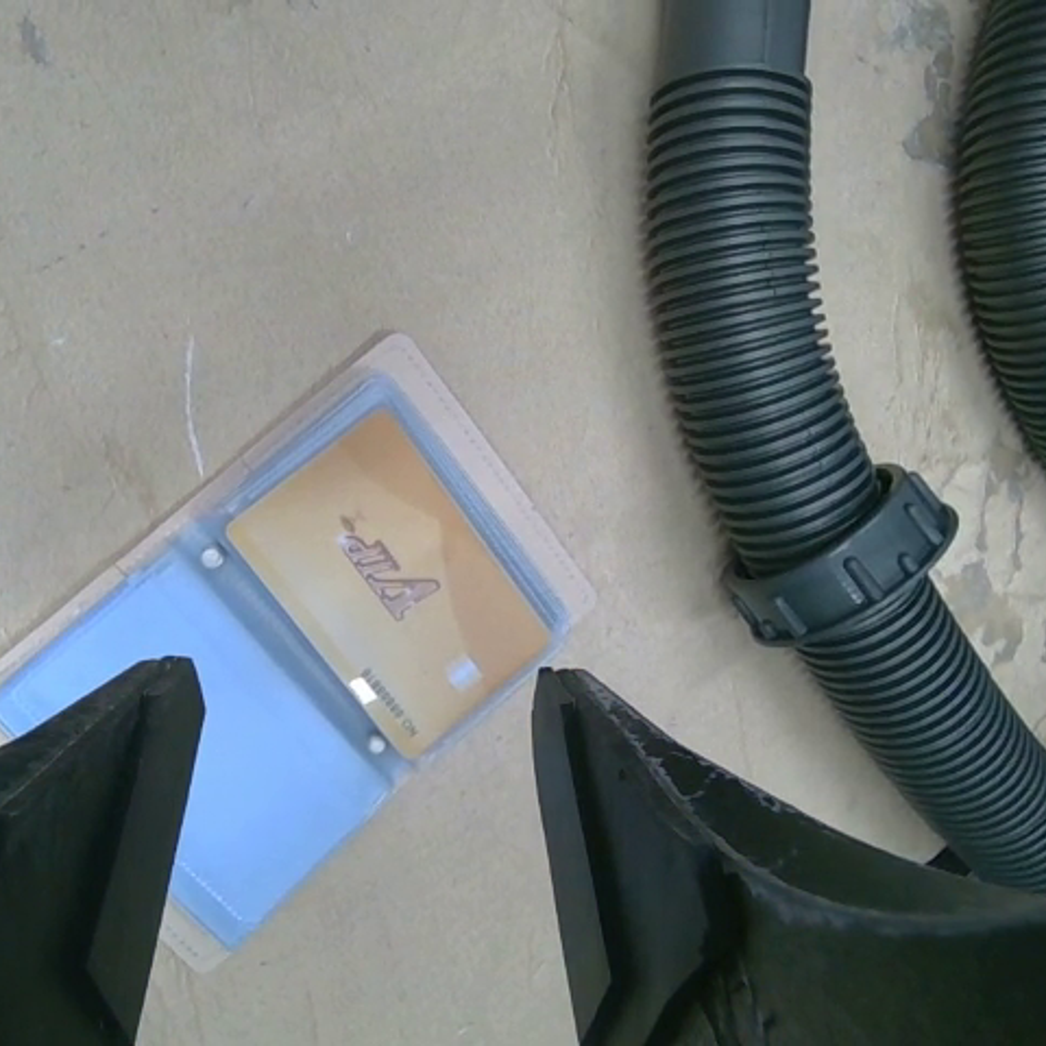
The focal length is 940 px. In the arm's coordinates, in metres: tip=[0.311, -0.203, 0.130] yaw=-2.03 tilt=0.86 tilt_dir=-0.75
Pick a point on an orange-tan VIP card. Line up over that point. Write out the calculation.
Orange-tan VIP card: at (356, 539)
Where the gripper would land: (247, 604)
Gap right in the picture ≈ 0.028 m
Gap up in the picture ≈ 0.018 m
Picture right, in the arm's axes = (cos(yaw), sin(yaw)) = (cos(-2.03), sin(-2.03)) = (-0.443, -0.896)
Picture up, in the arm's axes = (-sin(yaw), cos(yaw)) = (0.896, -0.443)
Move = gap right × picture right + gap up × picture up = 0.028 × (-0.443, -0.896) + 0.018 × (0.896, -0.443) = (0.004, -0.033) m
Goal = tip + move = (0.311, -0.203) + (0.004, -0.033) = (0.315, -0.236) m
Distance to move = √(0.004² + (-0.033)²) = 0.033 m
Lined up already (within 0.02 m)? 0.033 ≥ 0.02, so no
